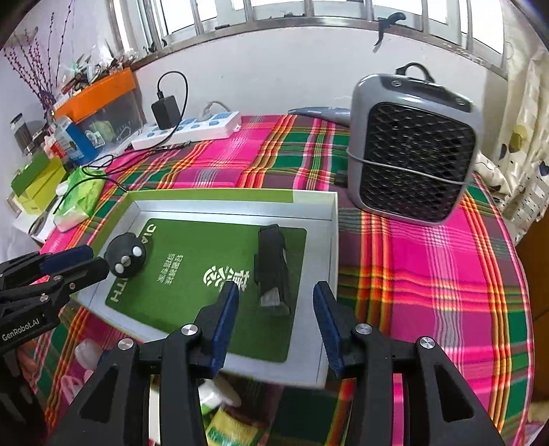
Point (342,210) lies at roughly 212 mm from the camera.
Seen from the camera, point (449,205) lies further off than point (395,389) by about 48 mm.
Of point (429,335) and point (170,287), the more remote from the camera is point (170,287).
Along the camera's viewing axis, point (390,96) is 118 mm out.
